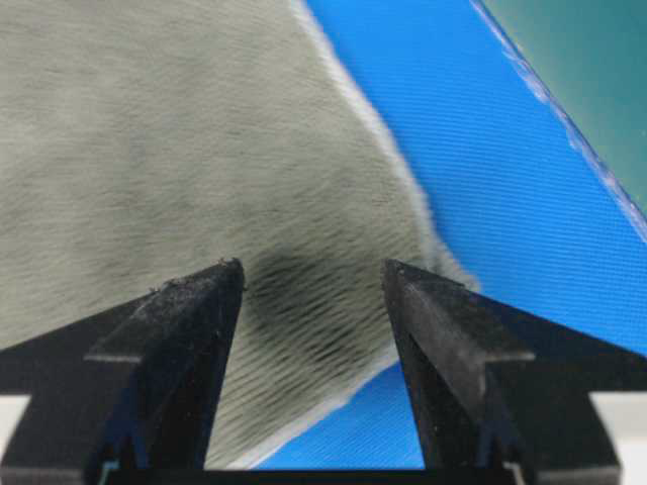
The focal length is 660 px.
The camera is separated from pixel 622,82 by 7.6 inches.
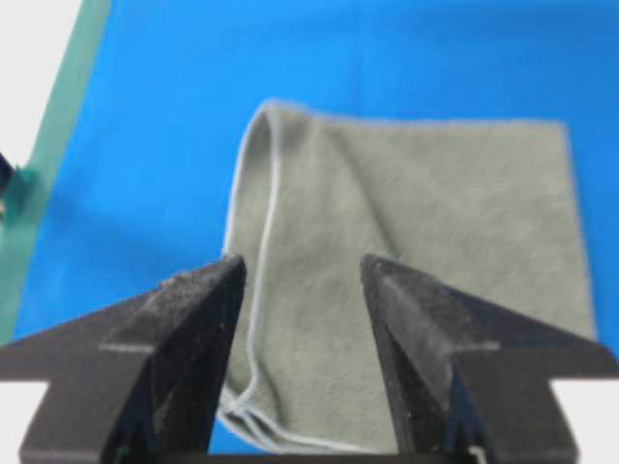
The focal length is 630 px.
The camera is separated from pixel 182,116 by 18.7 inches.
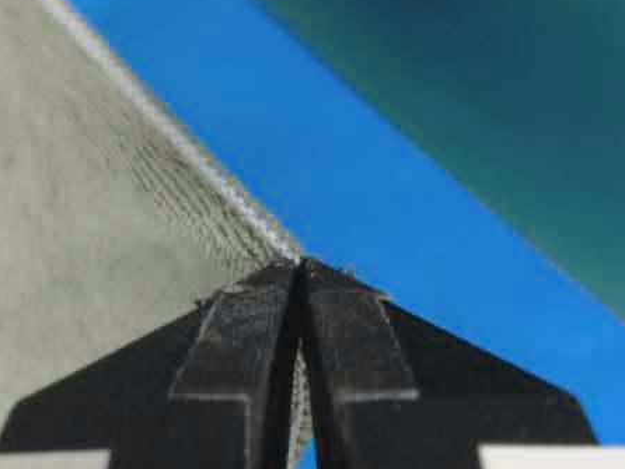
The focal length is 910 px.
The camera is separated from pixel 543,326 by 20.6 inches.
